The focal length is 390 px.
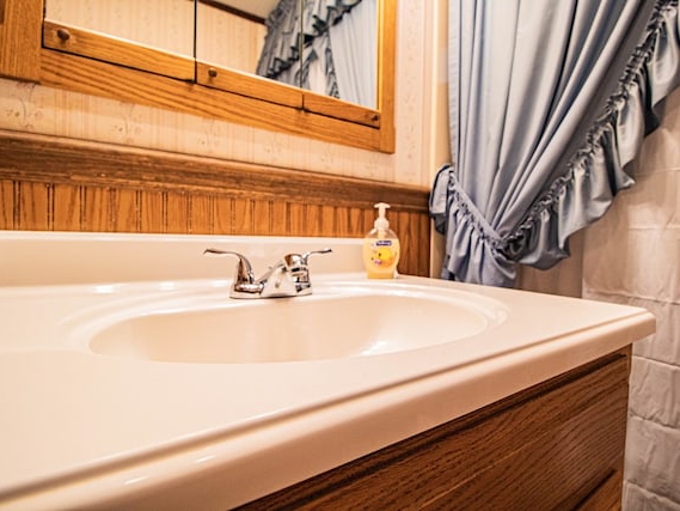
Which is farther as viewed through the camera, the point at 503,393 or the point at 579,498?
the point at 579,498

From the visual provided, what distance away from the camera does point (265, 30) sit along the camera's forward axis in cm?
83

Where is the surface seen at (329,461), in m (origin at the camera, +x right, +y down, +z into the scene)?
(-0.01, 0.11, 0.21)

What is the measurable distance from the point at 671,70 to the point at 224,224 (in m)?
0.87

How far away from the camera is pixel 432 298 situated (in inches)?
26.4

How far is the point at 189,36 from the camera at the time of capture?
2.41ft

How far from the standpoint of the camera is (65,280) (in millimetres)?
572

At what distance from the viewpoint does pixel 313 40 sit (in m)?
0.91

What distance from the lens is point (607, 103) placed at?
2.58 feet

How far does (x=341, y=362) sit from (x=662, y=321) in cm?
80

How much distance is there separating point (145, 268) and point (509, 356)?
56 cm

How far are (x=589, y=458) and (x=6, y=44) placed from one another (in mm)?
964

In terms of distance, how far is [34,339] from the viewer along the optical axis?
322 mm

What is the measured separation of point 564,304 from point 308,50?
75 cm

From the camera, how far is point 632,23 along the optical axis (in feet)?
2.46

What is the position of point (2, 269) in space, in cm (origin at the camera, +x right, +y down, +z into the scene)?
(-47, 2, 54)

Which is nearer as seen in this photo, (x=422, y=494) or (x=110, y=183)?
(x=422, y=494)

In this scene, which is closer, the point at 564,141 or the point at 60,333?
the point at 60,333

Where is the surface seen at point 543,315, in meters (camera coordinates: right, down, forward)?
(0.25, 0.07, 0.47)

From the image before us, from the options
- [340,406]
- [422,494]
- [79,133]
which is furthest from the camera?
[79,133]

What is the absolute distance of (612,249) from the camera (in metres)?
0.84

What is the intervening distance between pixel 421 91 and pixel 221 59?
55 cm

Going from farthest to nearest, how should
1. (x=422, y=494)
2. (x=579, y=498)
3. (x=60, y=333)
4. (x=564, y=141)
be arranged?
(x=564, y=141), (x=579, y=498), (x=60, y=333), (x=422, y=494)
